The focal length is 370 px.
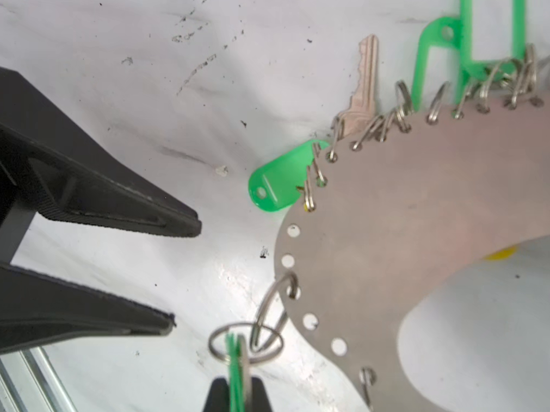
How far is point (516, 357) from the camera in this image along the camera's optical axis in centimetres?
16.2

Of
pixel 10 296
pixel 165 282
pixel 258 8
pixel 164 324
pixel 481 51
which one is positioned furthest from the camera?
pixel 165 282

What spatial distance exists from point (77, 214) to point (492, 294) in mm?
173

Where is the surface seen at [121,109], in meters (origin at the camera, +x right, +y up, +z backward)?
(-0.093, 0.055, -0.209)

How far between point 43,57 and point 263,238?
0.186 meters

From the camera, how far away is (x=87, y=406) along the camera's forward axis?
22.4 centimetres

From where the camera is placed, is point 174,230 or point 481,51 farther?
point 481,51

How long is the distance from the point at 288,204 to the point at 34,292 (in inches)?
4.60

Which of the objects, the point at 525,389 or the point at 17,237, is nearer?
the point at 17,237

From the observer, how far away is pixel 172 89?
0.653ft

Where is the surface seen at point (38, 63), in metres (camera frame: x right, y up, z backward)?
(-0.159, 0.089, -0.226)

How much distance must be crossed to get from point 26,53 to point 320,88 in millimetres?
202

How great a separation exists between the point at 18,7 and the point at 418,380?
1.039ft

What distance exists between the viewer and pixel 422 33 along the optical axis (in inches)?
6.50

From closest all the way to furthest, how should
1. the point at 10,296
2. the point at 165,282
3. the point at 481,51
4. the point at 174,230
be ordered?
the point at 10,296, the point at 174,230, the point at 481,51, the point at 165,282

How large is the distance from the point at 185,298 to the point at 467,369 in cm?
13.6

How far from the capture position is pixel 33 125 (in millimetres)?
107

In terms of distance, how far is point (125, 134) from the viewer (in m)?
0.209

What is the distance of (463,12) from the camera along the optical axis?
0.161 m

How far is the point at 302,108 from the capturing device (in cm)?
18.0

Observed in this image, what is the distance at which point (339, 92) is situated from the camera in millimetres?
176

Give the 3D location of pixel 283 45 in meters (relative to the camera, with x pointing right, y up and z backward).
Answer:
(0.003, 0.075, -0.182)

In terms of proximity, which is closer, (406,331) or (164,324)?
(164,324)
